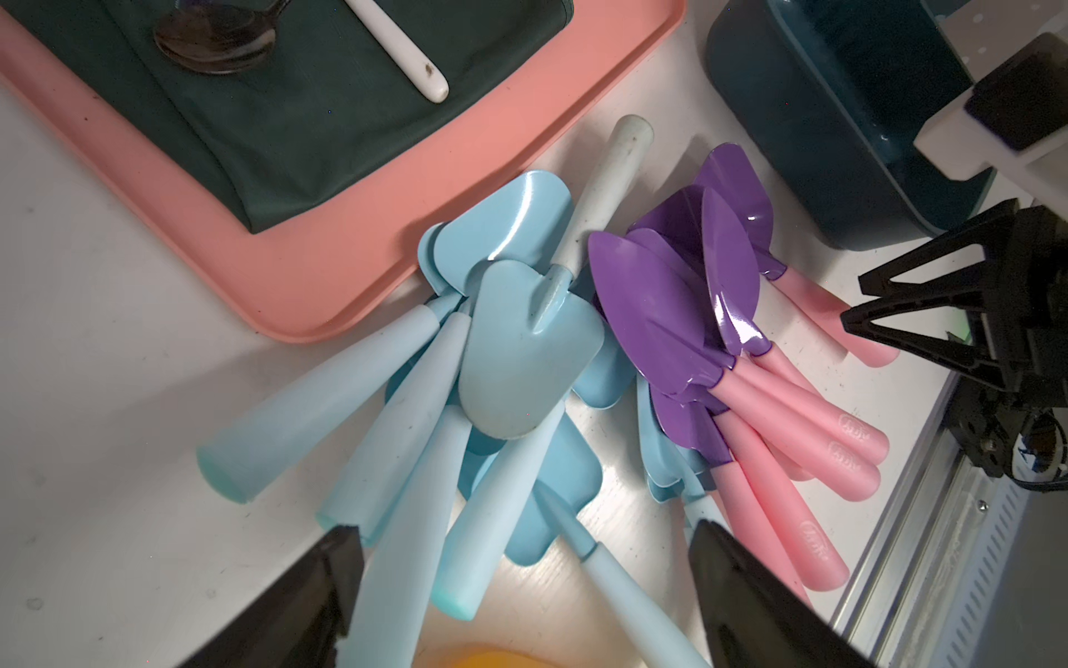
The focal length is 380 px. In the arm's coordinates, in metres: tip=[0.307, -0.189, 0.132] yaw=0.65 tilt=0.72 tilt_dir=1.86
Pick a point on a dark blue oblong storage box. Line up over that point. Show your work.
Dark blue oblong storage box: pixel (806, 89)
Where the gripper would land: (474, 479)
Offset right in the picture ≈ 0.213 m
Offset up in the picture ≈ 0.225 m
Picture right, in the arm's axes = (cos(yaw), sin(yaw)) = (cos(0.65), sin(0.65)) = (0.796, 0.605)
Picture up, in the arm's axes = (-sin(yaw), cos(yaw)) = (-0.605, 0.796)
Move = offset right · picture right + offset up · picture up = 0.213 · (0.796, 0.605) + 0.225 · (-0.605, 0.796) = (0.033, 0.308) m
New position = tip + move = (0.307, -0.189) + (0.033, 0.308) = (0.340, 0.119) m
Distance to move = √(0.033² + 0.308²) = 0.310 m
Already lined up (within 0.02 m)? 0.310 ≥ 0.02, so no
